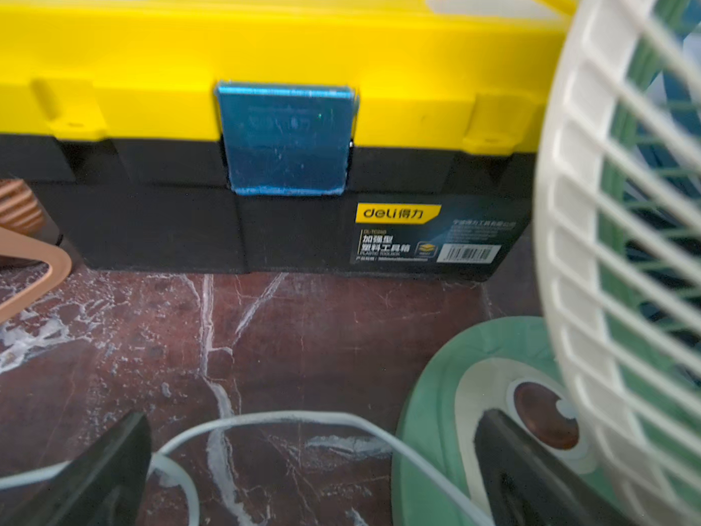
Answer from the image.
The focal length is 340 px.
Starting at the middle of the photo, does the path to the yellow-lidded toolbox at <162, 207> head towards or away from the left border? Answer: towards
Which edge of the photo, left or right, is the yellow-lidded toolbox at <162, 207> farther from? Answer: right
